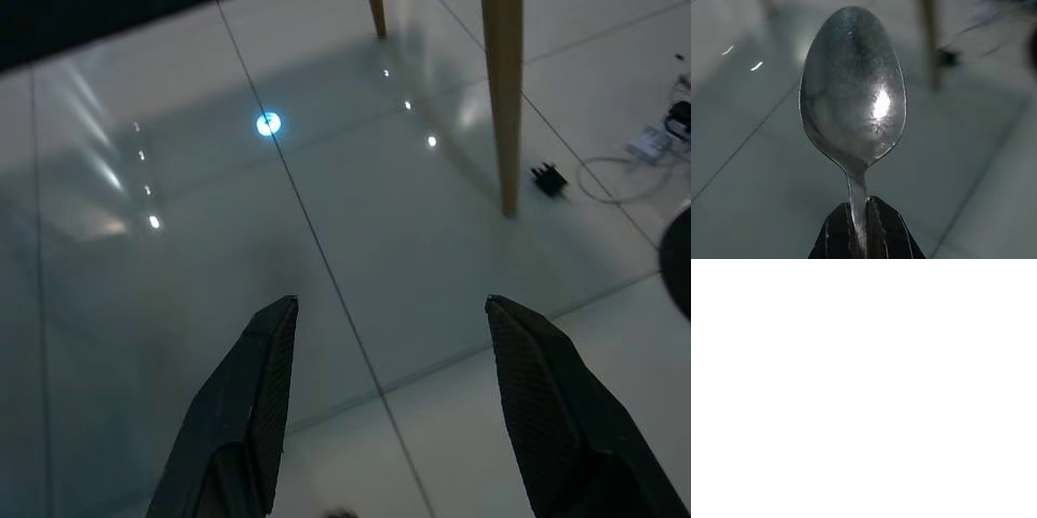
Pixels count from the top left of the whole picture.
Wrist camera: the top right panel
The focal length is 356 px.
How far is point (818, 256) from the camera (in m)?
0.080
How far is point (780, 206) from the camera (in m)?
0.824
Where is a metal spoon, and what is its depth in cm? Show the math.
Location: (853, 91)
Edges: (812, 142), (904, 127)
Size in the image = √((904 - 812)² + (142 - 127)²) = 93 px
Actual size ≈ 3.2 cm
Depth = focal length × actual size / size in the image = 356 × 3.2 / 93 = 12.2 cm
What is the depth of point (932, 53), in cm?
81.4
